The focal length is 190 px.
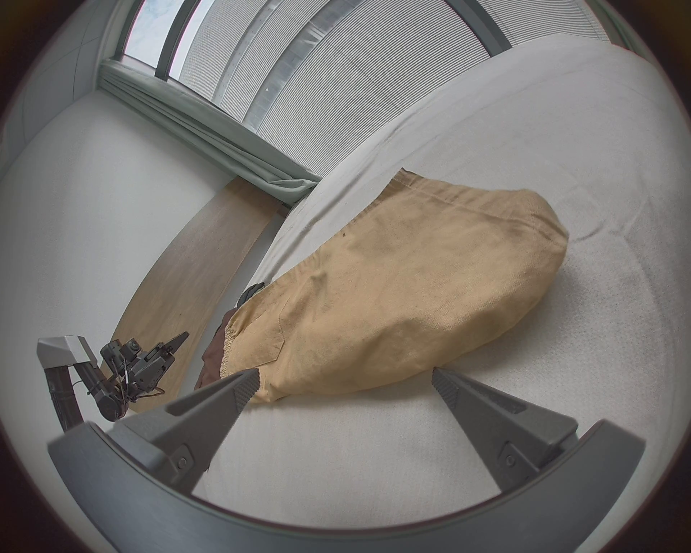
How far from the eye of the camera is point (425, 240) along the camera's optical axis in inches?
5.56

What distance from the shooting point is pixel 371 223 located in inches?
9.20

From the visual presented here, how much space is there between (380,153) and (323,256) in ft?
1.217

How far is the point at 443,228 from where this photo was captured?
0.435 ft

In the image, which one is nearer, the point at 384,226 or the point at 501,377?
the point at 501,377

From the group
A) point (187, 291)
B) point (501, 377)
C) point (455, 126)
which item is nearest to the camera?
point (501, 377)

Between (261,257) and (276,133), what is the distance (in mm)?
783

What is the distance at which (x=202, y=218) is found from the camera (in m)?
0.884

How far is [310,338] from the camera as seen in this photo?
15.8 cm

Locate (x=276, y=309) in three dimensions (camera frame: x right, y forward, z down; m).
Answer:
(-0.110, 0.289, 0.052)

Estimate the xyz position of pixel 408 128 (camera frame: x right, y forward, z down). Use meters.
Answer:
(0.179, 0.417, -0.413)

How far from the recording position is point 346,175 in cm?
60.5

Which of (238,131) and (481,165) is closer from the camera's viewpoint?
(481,165)

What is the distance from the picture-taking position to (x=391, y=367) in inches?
4.08

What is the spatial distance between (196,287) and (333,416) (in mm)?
975

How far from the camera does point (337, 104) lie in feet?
2.528

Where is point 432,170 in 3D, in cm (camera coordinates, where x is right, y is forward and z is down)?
(11.8, 21.4, -14.2)

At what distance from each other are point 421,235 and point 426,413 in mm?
130

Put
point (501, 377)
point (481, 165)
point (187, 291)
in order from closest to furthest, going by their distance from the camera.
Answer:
point (501, 377) < point (481, 165) < point (187, 291)

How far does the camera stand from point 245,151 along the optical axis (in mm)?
932

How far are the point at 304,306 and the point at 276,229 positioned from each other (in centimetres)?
109.4

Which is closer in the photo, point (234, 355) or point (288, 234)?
point (234, 355)

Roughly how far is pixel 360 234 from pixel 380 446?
0.731 ft
